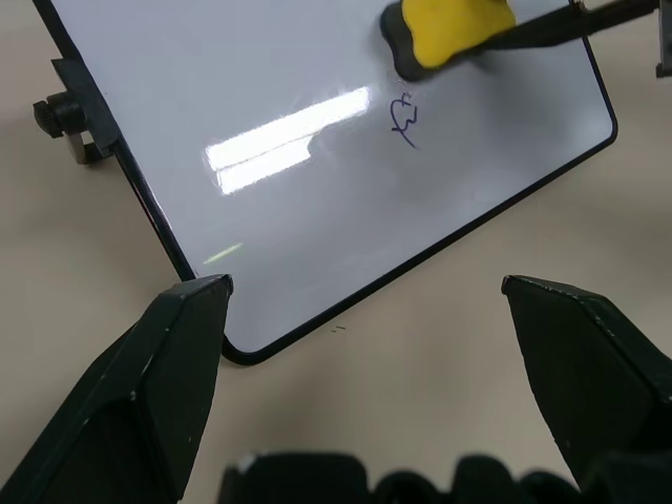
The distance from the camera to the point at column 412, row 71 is 19.7 centimetres.
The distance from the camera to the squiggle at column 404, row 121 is 19.7 centimetres.
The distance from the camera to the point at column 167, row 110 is 15.4 centimetres.
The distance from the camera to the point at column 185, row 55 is 15.8 centimetres.
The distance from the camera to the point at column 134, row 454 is 6.1 centimetres.
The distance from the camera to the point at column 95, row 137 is 14.1 centimetres.
